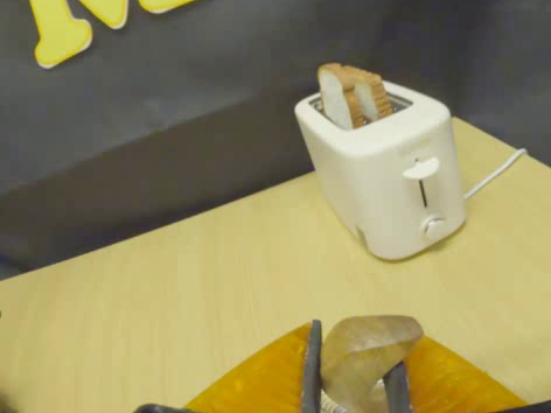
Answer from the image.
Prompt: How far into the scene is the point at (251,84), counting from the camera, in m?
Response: 0.516 m

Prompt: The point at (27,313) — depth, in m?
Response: 0.554 m

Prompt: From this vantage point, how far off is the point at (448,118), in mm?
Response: 328 mm

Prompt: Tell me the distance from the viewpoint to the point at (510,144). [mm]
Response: 570 mm

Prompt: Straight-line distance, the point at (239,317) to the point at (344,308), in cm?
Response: 11.7 cm

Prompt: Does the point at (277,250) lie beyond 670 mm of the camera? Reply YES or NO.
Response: NO

